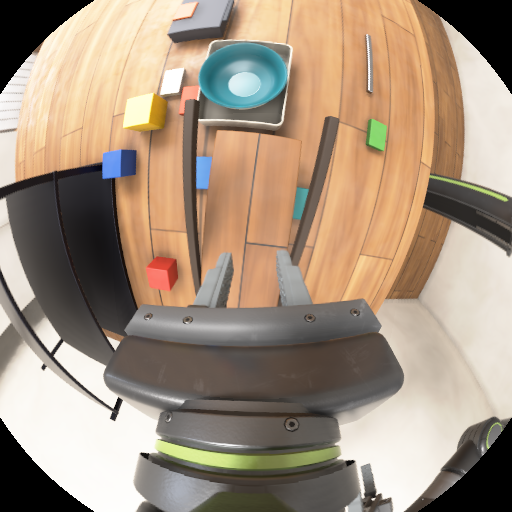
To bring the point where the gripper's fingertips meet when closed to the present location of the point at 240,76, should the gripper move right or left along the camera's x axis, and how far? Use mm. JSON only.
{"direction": "left", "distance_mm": 21}

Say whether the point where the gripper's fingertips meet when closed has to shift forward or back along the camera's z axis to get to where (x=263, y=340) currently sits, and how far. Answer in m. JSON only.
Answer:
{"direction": "back", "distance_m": 0.104}

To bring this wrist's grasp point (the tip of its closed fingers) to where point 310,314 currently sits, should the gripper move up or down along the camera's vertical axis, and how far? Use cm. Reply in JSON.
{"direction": "down", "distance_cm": 1.9}

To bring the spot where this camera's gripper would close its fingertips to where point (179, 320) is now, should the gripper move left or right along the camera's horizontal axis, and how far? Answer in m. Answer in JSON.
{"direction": "left", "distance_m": 0.031}

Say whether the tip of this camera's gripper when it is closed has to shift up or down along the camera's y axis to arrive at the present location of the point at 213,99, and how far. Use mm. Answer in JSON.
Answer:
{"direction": "up", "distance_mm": 201}

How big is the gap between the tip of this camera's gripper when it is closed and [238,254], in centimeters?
7.1

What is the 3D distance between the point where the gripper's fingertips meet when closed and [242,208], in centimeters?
8.3

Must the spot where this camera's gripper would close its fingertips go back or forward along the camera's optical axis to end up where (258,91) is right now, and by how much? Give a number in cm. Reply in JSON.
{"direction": "forward", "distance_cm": 2.3}

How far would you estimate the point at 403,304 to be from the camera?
1.298m

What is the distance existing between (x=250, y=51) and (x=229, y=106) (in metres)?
0.108

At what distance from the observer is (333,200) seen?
272mm

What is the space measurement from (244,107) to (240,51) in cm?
10.8

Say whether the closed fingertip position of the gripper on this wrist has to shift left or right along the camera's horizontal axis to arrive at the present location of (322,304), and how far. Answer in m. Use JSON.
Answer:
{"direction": "right", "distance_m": 0.031}

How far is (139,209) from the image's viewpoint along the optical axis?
0.277 metres

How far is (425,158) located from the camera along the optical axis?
0.712 ft

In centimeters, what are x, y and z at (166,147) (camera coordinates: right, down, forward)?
(-14.4, -17.4, 23.2)

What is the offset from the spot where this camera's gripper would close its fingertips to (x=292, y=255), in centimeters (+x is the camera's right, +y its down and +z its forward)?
(4.5, -0.5, 5.3)

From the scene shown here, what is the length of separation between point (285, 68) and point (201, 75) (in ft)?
0.358

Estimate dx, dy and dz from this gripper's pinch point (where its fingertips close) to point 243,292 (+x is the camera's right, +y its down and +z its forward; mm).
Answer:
(-16, 45, 81)

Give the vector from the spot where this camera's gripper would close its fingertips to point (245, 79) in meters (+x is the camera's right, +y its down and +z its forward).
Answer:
(-0.014, -0.262, 0.013)
